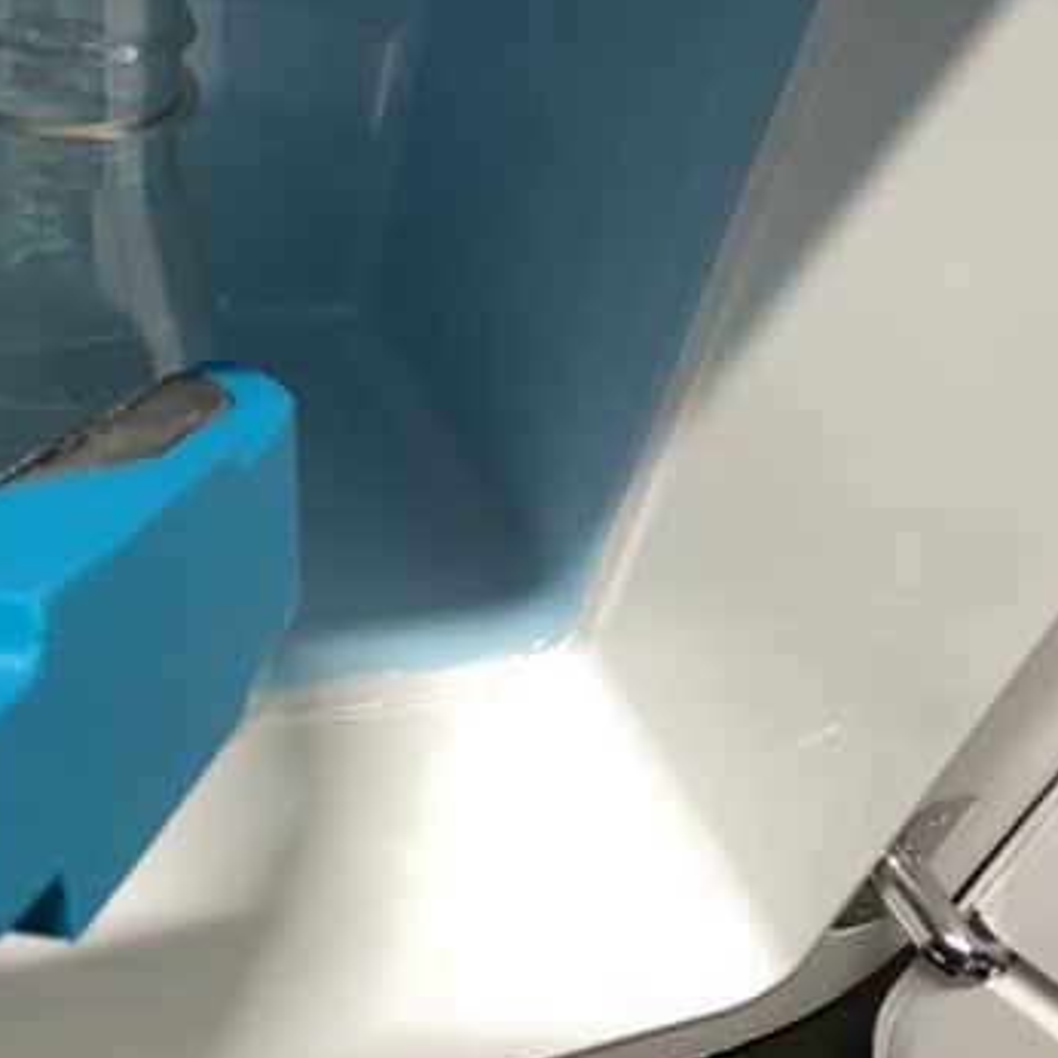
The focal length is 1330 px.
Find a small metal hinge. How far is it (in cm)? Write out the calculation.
Pixel: (946, 934)
Edge pixels: (915, 817), (960, 982)
Size in the image = √((960 - 915)² + (982 - 817)²) = 171 px
Real size ≈ 2.5 cm
Distance = focal length · real size / size in the image = 1330 · 2.5 / 171 = 19.4 cm
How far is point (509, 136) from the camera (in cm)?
26.7
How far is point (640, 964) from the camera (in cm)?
22.2
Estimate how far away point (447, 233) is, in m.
0.294
